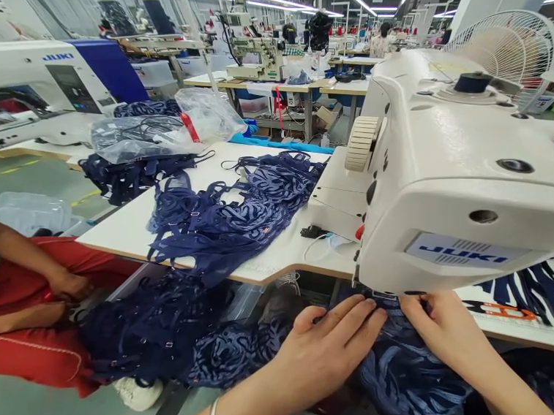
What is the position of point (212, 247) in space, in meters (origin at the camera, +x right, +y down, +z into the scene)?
(-0.118, 0.101, 0.466)

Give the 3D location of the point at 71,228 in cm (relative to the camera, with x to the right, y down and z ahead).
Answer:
(-102.5, 14.6, 135.3)

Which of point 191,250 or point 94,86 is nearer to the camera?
point 191,250

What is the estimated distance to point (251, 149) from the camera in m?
0.81

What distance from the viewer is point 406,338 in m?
0.23

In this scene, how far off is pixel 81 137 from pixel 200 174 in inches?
23.56

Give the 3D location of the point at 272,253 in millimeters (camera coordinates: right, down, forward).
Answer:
(-6, 123, 470)

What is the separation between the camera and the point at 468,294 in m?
0.35

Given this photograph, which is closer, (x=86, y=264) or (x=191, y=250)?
(x=191, y=250)

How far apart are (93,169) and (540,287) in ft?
3.90

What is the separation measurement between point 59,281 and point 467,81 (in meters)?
1.13

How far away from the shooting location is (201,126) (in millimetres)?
873

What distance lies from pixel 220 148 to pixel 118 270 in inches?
27.03

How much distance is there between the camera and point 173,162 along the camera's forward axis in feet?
2.37

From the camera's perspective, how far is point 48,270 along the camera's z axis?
0.83 metres

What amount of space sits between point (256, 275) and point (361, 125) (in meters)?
0.38

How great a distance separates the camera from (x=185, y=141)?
2.622 feet

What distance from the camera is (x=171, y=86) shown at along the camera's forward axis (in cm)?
414.9

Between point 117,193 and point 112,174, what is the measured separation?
73 millimetres

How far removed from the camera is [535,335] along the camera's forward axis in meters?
0.30
